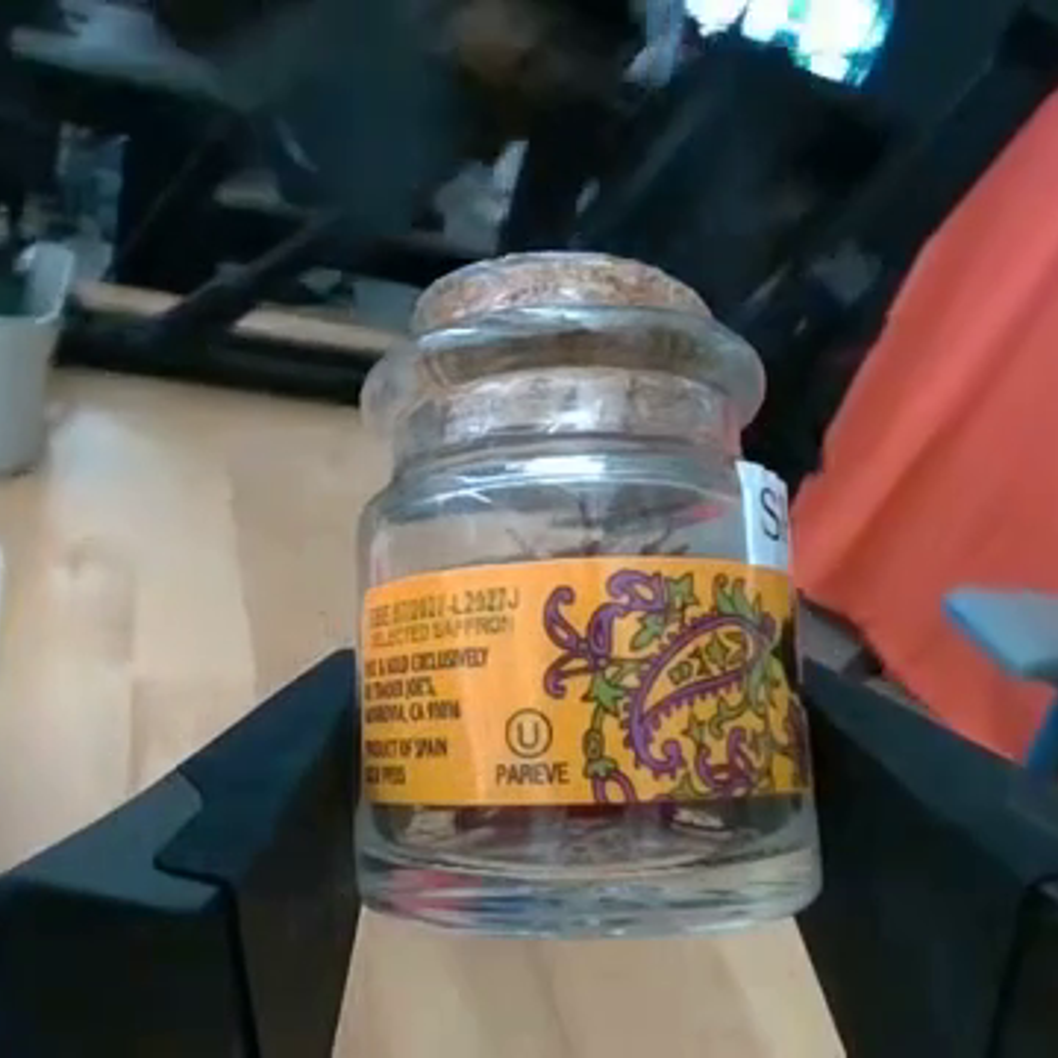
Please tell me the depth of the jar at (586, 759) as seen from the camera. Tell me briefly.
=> About 3.0 inches.
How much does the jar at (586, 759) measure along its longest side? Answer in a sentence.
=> I'd say 2.4 inches.
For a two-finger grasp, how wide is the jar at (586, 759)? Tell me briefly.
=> 1.6 inches wide.
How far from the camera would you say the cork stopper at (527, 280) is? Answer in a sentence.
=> The cork stopper at (527, 280) sits about 3.6 inches away.
